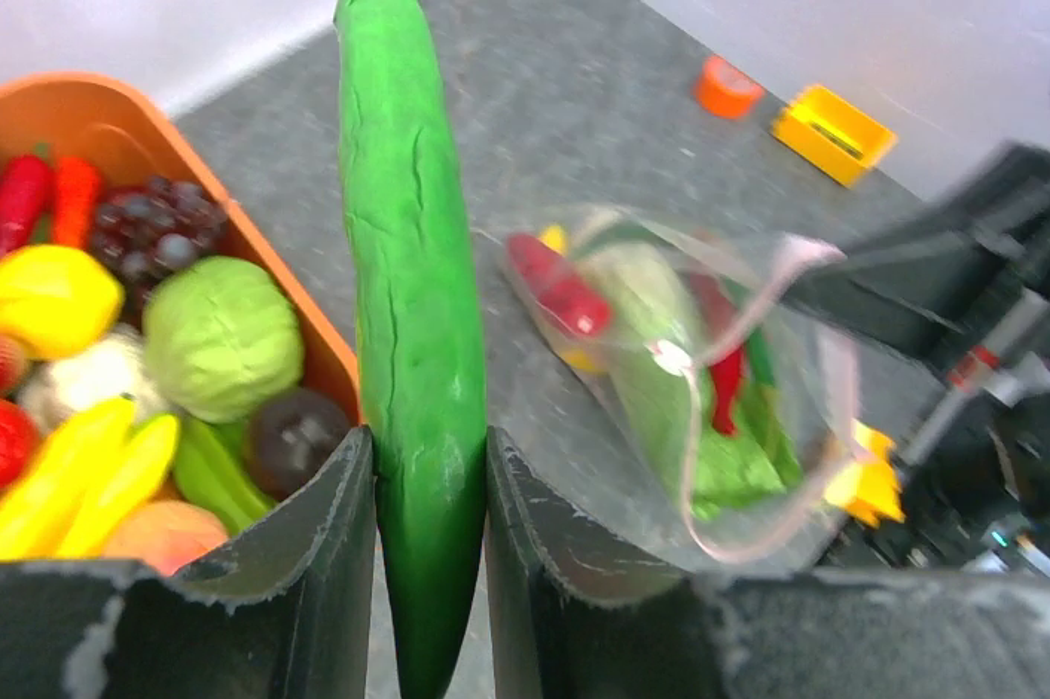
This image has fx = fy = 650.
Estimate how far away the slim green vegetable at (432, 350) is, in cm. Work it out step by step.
Real size ≈ 2.8 cm
Endpoints: (358, 358), (482, 346)
Size in pixels = √((482 − 358)² + (358 − 346)²) = 125 px
Depth = focal length × real size ÷ size in pixels = 650 × 2.8 ÷ 125 = 14.6 cm
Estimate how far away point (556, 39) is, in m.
0.732
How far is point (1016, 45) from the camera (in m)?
0.574
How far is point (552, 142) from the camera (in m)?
0.669
